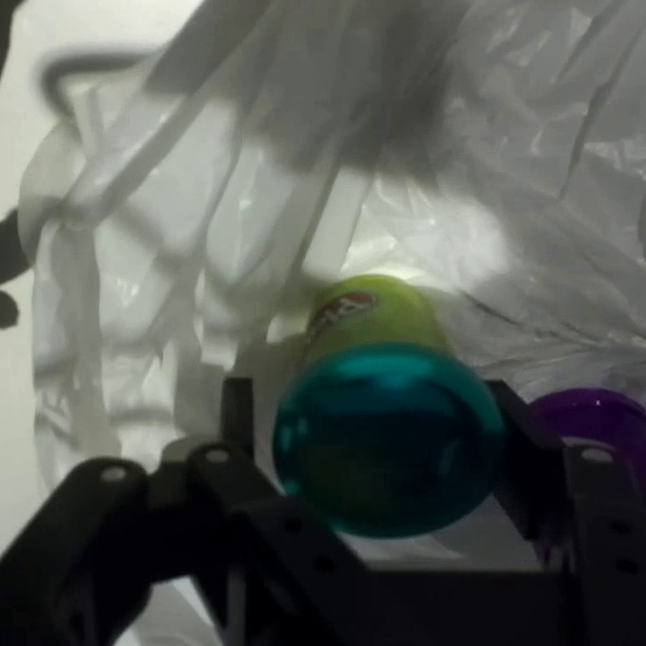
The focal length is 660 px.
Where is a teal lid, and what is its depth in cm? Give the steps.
Location: (386, 449)
Opposite edges: (273, 440), (503, 440)
Size in the image = 503 − 273 = 230 px
True size ≈ 4.8 cm
Depth = focal length × true size / size in the image = 660 × 4.8 / 230 = 13.8 cm
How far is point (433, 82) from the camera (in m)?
0.154
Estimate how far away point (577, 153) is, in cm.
15.9
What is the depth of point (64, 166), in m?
0.170
